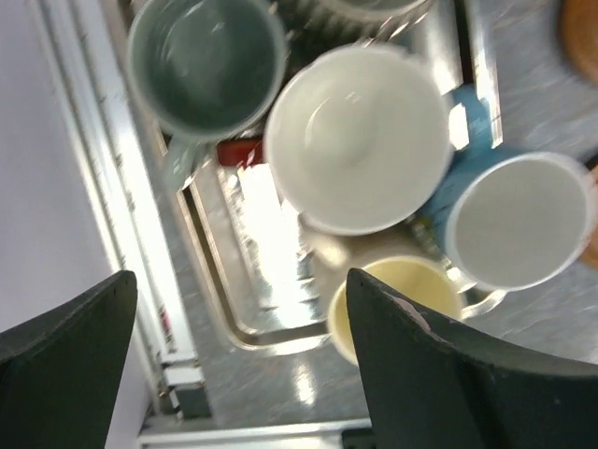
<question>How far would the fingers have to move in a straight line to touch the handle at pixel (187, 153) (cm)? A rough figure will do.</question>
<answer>13 cm.</answer>
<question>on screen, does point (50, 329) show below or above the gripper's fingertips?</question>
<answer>Below.</answer>
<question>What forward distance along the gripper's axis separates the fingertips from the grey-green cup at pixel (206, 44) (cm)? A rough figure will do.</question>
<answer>22 cm.</answer>
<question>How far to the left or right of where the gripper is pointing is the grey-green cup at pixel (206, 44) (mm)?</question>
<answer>Left: 25 mm.</answer>
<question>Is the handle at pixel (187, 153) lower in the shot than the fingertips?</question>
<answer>No.</answer>
